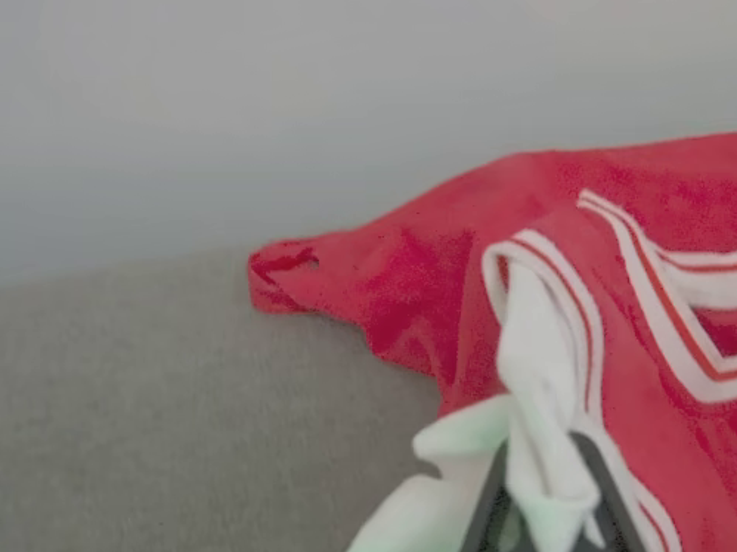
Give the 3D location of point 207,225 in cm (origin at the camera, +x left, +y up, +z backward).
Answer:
(8.6, 2.7, -44.3)

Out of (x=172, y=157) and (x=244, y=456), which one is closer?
(x=244, y=456)

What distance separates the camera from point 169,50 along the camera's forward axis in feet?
1.198

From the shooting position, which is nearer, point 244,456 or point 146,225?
point 244,456

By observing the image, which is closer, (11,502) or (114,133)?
(11,502)

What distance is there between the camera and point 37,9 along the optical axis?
34.8cm

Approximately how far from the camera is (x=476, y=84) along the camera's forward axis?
391mm

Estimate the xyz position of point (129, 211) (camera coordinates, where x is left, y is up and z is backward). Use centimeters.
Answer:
(12.3, 3.3, -43.1)

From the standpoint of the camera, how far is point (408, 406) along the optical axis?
289 mm

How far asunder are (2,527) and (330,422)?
0.117 metres

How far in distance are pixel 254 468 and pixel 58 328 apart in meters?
0.118

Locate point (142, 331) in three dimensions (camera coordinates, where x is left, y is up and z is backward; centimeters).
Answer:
(9.3, -2.5, -33.7)

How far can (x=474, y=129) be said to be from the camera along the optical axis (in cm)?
41.1

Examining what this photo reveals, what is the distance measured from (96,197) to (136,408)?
15.3cm

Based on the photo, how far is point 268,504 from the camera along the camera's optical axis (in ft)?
0.890

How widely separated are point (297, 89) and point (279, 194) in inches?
2.69

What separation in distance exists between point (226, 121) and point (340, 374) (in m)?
0.157

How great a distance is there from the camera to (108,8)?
34.9 cm

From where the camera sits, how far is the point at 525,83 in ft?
1.296

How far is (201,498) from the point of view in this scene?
277 mm
